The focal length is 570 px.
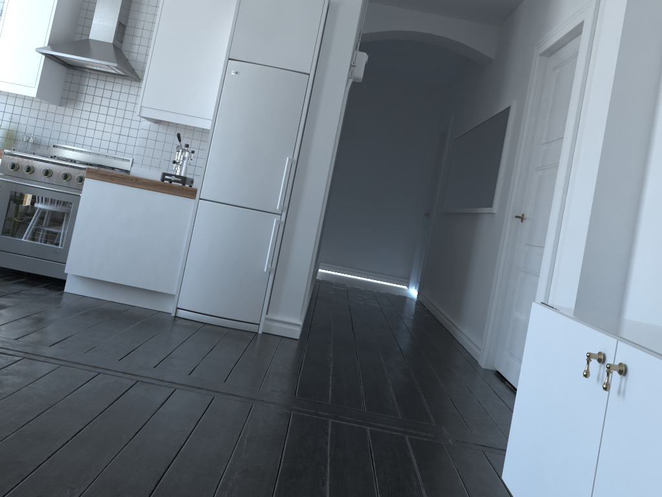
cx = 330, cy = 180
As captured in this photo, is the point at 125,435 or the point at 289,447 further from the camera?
the point at 289,447

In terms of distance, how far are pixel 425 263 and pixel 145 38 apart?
14.6 ft

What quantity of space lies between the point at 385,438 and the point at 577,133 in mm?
2027

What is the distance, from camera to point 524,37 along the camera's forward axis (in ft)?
15.9

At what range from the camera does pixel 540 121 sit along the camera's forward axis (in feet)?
13.7

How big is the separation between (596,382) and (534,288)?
7.56 feet

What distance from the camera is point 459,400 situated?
10.5 ft

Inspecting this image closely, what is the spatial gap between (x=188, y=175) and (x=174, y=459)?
9.70ft

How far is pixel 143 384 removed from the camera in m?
2.51

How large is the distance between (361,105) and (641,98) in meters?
6.46

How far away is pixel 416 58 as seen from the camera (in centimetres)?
753

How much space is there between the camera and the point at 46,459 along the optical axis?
5.70ft

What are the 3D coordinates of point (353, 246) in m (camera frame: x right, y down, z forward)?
(0.35, 1.02, 8.75)

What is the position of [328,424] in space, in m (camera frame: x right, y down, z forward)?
(-0.01, 1.05, 2.46)

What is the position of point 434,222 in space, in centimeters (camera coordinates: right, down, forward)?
(135, 55, 746)

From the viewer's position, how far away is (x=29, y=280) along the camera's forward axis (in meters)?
4.10

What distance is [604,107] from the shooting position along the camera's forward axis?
8.38 ft

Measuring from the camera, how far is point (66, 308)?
11.6 ft

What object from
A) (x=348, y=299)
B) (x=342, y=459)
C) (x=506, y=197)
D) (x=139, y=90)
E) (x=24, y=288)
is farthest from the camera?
(x=348, y=299)

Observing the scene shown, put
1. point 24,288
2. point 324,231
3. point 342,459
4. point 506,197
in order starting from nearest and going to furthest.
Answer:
point 342,459 < point 24,288 < point 506,197 < point 324,231

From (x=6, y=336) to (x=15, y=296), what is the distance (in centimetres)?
89

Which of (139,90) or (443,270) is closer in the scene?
(139,90)

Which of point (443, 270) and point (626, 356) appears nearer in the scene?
point (626, 356)
